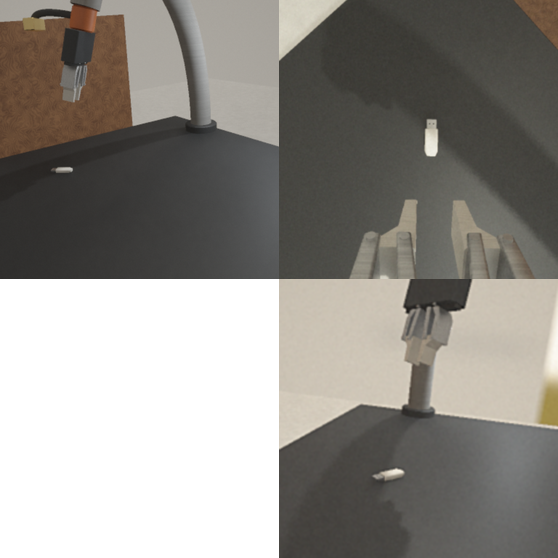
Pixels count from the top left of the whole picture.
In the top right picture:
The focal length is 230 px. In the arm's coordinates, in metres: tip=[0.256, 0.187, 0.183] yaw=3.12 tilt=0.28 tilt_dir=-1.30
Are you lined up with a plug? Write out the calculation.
Plug: pixel (431, 138)
Spot straight below the gripper: (436, 168)
Offset right in the picture: about -0.007 m
Offset up in the picture: about 0.041 m
Picture right, in the arm's axes = (cos(yaw), sin(yaw)) = (cos(3.12), sin(3.12)) = (-1.000, 0.022)
Picture up, in the arm's axes = (-sin(yaw), cos(yaw)) = (-0.022, -1.000)
Move = offset right * picture right + offset up * picture up = -0.007 * (-1.000, 0.022) + 0.041 * (-0.022, -1.000) = (0.006, -0.041) m
Goal = tip + move = (0.256, 0.187) + (0.006, -0.041) = (0.262, 0.146) m
Length of the move = sqrt(0.006^2 + (-0.041)^2) = 0.041 m
Lined up (within 0.02 m)? 0.041 >= 0.02, so no
